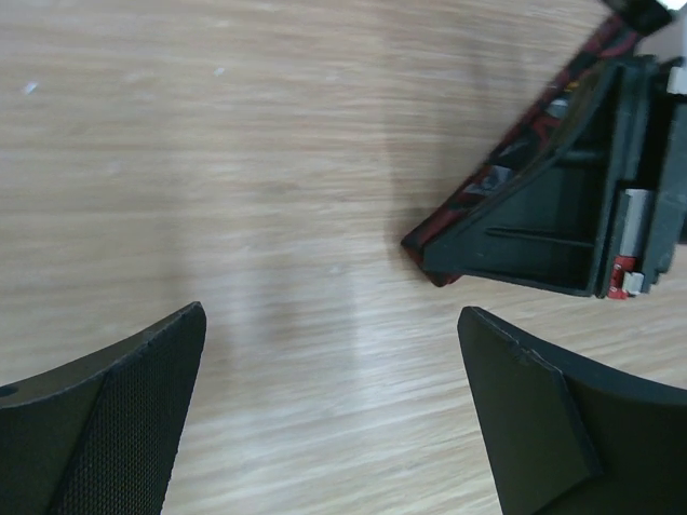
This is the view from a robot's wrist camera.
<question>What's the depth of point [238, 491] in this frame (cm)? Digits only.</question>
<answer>20.0</answer>
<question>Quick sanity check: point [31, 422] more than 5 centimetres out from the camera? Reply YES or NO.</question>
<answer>YES</answer>
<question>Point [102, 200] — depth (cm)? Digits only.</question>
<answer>19.0</answer>
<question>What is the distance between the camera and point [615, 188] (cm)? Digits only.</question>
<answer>17.9</answer>
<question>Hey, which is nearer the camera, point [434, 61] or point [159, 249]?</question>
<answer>point [159, 249]</answer>
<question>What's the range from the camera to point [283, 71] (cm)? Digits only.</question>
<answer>22.7</answer>
